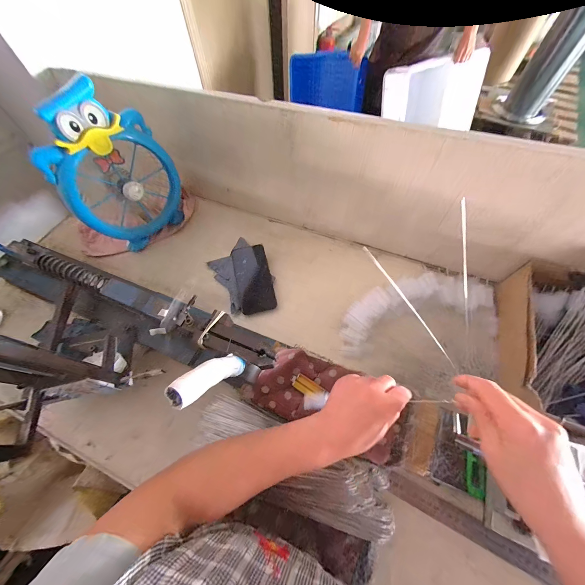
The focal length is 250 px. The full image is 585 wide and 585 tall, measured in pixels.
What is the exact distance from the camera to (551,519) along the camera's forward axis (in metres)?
0.194

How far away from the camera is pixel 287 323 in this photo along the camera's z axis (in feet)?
1.768

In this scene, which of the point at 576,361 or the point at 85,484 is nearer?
the point at 576,361

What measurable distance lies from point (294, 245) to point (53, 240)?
25.27 inches

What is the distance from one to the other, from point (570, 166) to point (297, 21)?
229.6 cm

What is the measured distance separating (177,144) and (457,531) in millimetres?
862

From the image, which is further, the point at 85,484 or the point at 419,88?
the point at 419,88

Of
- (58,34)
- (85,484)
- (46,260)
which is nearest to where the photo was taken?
(85,484)

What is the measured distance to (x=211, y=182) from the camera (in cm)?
62.7

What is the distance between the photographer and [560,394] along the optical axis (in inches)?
15.56

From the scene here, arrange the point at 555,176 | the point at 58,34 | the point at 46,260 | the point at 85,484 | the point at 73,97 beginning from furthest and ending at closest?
1. the point at 58,34
2. the point at 46,260
3. the point at 85,484
4. the point at 73,97
5. the point at 555,176

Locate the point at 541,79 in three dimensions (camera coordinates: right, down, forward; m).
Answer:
(1.775, -1.519, 1.771)

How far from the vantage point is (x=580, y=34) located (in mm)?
1534

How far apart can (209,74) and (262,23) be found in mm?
649

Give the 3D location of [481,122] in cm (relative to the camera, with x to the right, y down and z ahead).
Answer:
(158.3, -141.7, 207.3)

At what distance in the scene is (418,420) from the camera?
1.243 feet

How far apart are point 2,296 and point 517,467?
881mm

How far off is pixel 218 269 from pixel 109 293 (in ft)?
0.728

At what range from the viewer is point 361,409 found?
285mm

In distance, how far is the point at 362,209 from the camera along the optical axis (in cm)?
55.5

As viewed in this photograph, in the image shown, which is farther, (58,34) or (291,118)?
(58,34)

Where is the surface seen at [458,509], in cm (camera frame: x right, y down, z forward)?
(24.6, 32.2, 36.8)

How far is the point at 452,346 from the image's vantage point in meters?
0.470
